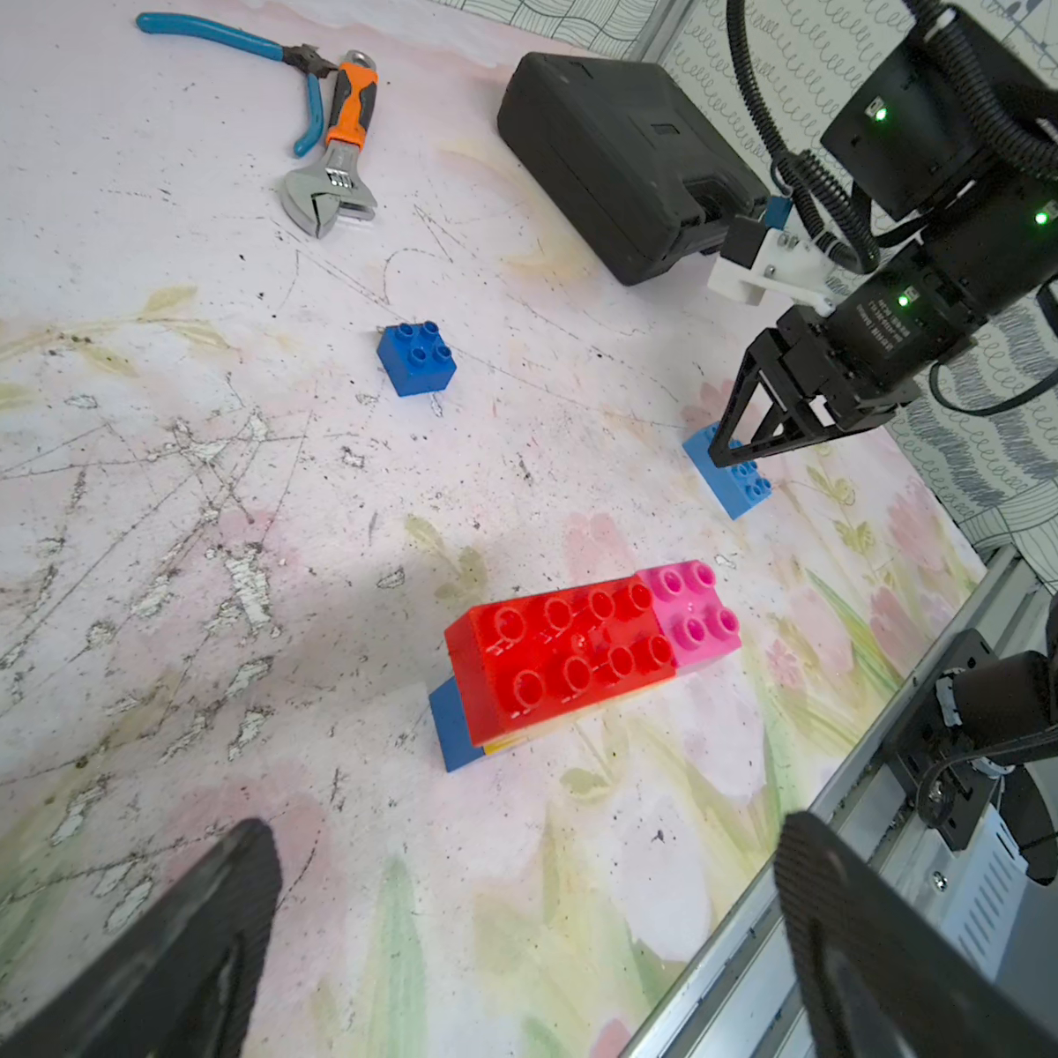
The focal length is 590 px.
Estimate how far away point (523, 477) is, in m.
0.349
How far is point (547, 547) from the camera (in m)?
0.334
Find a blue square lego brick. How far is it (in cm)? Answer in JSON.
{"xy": [413, 350], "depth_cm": 31.9}
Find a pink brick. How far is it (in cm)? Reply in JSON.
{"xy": [701, 626], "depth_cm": 18.8}
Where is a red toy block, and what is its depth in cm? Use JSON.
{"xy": [554, 651], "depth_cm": 16.5}
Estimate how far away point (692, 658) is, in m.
0.187
